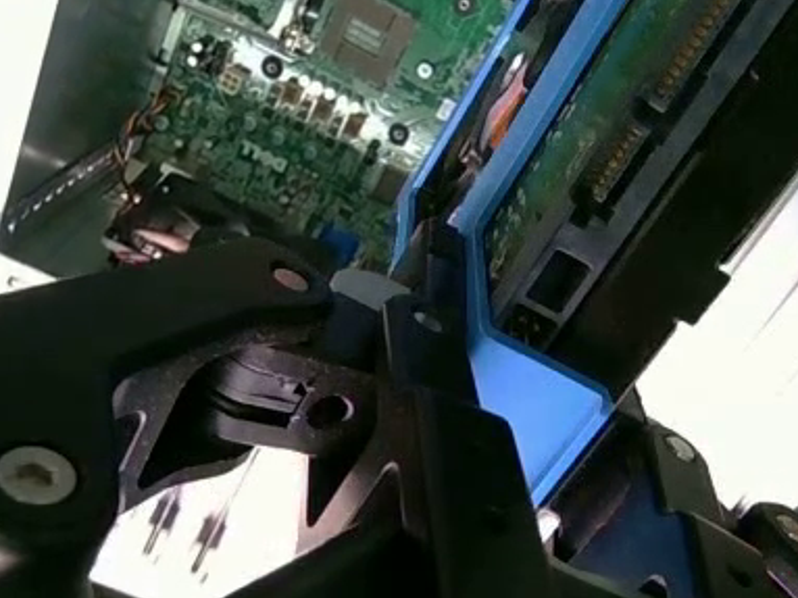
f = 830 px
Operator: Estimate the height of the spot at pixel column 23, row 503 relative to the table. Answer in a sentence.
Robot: The spot at pixel column 23, row 503 is 41 cm above the table.
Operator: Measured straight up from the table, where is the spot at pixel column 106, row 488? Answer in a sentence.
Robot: Relative to the table, the height of the spot at pixel column 106, row 488 is 41 cm.
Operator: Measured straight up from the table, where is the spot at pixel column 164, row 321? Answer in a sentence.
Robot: Relative to the table, the height of the spot at pixel column 164, row 321 is 38 cm.
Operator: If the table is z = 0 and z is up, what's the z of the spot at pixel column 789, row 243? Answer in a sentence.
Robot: Relative to the table, the height of the spot at pixel column 789, row 243 is 0 cm.
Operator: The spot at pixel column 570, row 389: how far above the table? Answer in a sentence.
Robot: The spot at pixel column 570, row 389 is 35 cm above the table.
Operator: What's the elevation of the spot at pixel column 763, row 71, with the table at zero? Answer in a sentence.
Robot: The spot at pixel column 763, row 71 is 34 cm above the table.
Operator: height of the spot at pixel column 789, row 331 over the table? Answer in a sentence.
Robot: The spot at pixel column 789, row 331 is 0 cm above the table.
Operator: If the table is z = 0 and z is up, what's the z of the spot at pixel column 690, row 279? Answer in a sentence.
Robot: Relative to the table, the height of the spot at pixel column 690, row 279 is 34 cm.
